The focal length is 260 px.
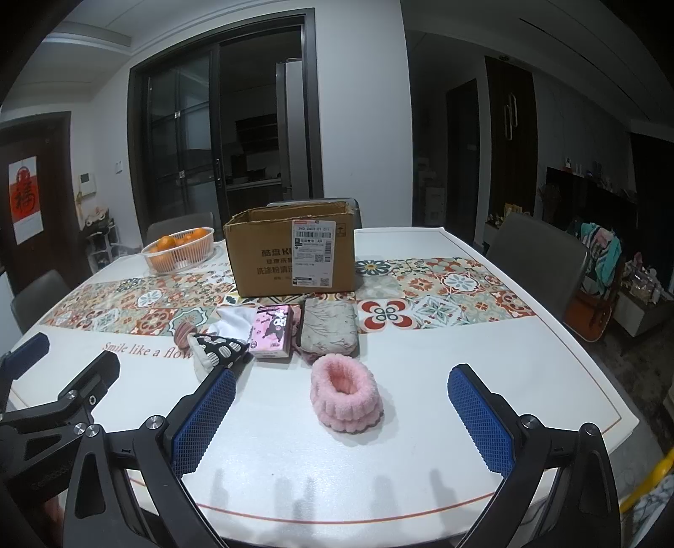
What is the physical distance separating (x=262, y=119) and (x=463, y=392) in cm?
399.1

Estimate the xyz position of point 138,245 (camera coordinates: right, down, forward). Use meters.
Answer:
(-1.708, -0.380, 1.687)

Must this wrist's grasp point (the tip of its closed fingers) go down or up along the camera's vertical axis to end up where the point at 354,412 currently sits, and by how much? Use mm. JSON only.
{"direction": "down", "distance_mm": 73}

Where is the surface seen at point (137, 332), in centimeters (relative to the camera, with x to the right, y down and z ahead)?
(-39.9, 8.3, 39.0)

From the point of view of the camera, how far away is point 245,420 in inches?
9.76

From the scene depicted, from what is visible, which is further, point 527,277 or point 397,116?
point 397,116

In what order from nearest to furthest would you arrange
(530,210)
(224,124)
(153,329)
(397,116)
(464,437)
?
(464,437)
(153,329)
(397,116)
(530,210)
(224,124)

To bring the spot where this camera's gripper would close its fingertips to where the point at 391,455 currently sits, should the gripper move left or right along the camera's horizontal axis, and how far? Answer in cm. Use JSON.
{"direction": "right", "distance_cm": 4.7}

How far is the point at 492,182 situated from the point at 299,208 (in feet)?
8.259

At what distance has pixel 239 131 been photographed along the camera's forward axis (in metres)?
3.074

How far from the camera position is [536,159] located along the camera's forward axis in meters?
1.998

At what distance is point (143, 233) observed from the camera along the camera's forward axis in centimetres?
166.3

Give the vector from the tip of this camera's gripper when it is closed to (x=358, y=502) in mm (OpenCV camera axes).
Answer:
(14, 144, 37)

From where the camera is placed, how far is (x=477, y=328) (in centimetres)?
37.1

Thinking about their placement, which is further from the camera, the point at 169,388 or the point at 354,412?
the point at 169,388

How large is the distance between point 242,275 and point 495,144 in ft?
9.024

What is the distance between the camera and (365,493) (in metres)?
0.175

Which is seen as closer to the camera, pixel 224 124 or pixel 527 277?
pixel 527 277

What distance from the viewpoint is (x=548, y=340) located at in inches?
12.53

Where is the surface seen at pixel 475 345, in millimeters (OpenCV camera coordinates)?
(196, 80, 336)

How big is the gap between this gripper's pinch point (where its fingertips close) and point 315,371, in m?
0.133

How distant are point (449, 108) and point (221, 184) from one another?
3.188 m

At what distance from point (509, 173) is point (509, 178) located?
0.065 meters

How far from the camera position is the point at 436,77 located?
2.564 m

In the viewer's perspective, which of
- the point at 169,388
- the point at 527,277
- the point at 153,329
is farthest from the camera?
the point at 527,277

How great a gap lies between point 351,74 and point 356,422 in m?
1.776

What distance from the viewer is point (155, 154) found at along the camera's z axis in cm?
147.1
